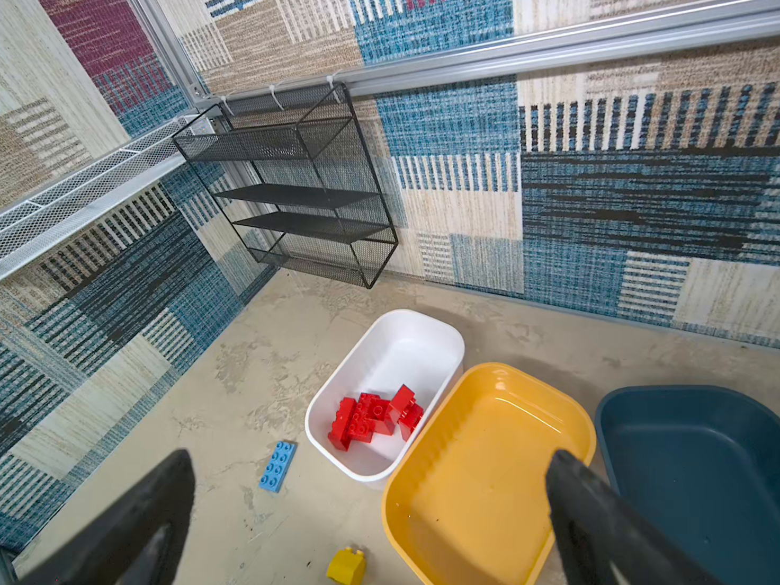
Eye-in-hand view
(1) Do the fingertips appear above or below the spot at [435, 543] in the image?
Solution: above
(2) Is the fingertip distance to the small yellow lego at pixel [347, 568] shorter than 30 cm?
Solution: no
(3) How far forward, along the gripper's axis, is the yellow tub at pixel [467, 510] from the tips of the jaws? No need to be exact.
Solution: approximately 20 cm
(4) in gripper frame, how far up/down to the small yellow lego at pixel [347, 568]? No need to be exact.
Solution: 37 cm down
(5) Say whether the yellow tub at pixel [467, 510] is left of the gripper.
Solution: no
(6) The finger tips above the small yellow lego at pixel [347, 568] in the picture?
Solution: yes
